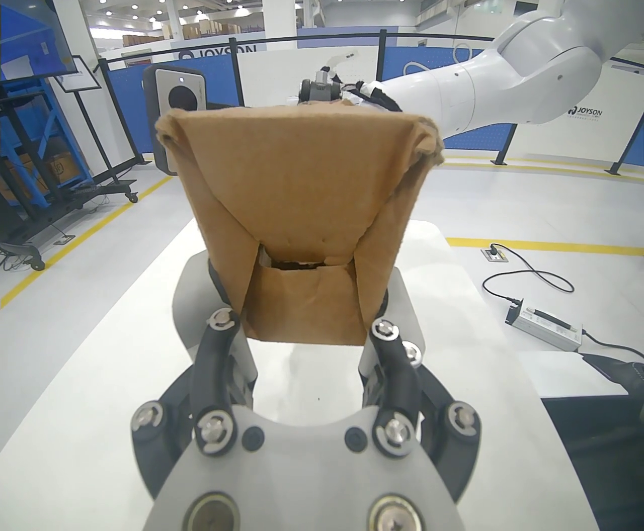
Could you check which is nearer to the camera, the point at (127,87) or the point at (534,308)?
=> the point at (534,308)
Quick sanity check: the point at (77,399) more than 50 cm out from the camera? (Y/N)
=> N
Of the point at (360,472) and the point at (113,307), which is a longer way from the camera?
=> the point at (113,307)
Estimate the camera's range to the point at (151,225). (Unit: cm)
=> 179.6 cm
